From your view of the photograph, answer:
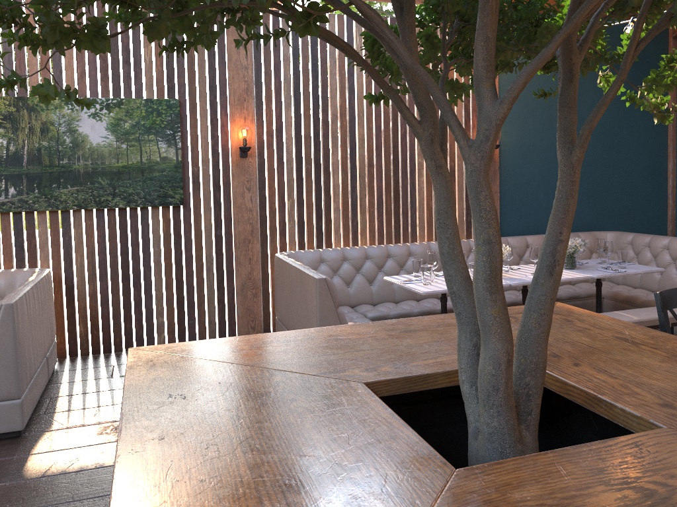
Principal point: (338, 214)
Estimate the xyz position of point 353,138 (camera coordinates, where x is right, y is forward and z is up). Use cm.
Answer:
(15, 605, 78)

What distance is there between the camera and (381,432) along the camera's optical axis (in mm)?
1296

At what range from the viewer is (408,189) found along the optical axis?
6.30 m

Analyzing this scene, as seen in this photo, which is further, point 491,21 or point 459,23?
point 459,23

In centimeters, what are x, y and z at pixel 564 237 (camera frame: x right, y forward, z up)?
(56, 144, -6)

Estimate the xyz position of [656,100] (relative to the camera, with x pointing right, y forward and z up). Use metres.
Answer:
(1.26, 2.31, 0.45)

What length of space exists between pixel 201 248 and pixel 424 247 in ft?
7.49

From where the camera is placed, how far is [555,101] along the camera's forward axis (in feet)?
22.5

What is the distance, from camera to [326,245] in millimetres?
6021

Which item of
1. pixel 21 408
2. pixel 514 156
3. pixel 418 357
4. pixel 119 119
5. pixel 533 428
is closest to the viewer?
pixel 533 428

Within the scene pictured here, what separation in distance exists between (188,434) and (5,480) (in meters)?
2.49

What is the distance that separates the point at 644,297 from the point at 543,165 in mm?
1857

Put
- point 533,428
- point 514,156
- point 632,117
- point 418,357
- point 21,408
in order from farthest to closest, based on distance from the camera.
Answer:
point 632,117, point 514,156, point 21,408, point 418,357, point 533,428

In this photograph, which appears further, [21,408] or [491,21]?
[21,408]

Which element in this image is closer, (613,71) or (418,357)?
(418,357)

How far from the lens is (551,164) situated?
6869 millimetres

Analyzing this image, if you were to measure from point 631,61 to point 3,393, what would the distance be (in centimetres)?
383

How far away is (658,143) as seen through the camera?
735 centimetres

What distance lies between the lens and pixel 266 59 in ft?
18.8

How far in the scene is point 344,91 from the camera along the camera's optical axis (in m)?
6.00

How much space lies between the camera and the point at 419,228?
6.34 meters

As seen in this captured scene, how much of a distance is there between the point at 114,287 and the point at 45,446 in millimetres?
2046

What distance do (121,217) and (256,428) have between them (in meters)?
4.47
